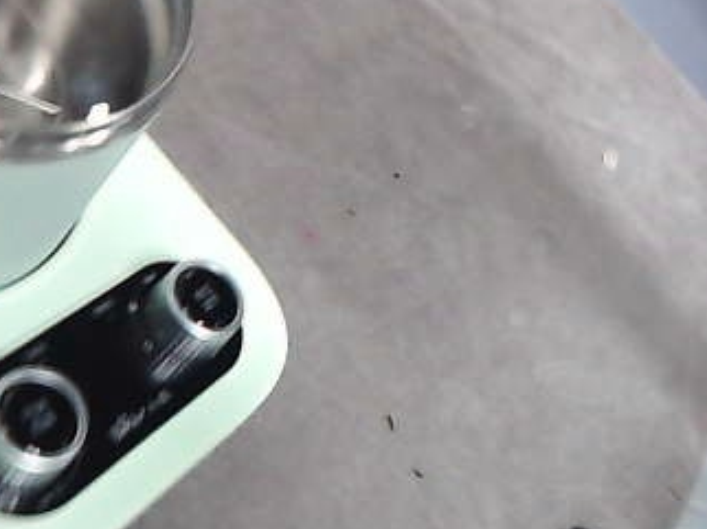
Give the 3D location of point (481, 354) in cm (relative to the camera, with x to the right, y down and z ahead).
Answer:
(6.9, 4.9, 54.7)

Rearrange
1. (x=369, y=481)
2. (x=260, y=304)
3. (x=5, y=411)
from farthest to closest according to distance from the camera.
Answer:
1. (x=369, y=481)
2. (x=260, y=304)
3. (x=5, y=411)

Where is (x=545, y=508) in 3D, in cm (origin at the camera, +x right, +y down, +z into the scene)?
(9.6, 12.4, 51.4)

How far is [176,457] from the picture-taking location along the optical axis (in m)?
0.340

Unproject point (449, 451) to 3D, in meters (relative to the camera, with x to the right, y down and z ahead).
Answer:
(0.047, 0.092, 0.496)

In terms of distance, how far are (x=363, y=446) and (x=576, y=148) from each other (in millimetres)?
333

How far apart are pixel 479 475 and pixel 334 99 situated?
0.763 ft

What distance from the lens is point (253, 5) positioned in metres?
0.593

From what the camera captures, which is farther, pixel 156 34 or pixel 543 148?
pixel 543 148

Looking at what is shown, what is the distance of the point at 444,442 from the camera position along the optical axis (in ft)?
1.634

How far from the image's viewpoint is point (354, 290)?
1.699 feet

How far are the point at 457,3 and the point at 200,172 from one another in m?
0.304

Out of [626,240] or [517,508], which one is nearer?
[517,508]

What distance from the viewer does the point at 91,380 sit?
33.2 cm

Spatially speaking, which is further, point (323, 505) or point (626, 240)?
point (626, 240)

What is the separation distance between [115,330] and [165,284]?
2.5 cm

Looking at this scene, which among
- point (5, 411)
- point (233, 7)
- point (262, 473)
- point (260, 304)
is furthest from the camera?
point (233, 7)

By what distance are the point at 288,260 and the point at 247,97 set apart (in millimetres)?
103

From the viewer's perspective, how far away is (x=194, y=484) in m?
0.403

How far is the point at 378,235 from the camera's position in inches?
21.69

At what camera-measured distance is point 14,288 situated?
33.8cm

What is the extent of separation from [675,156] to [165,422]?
55.7cm

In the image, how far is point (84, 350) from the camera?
0.338 m
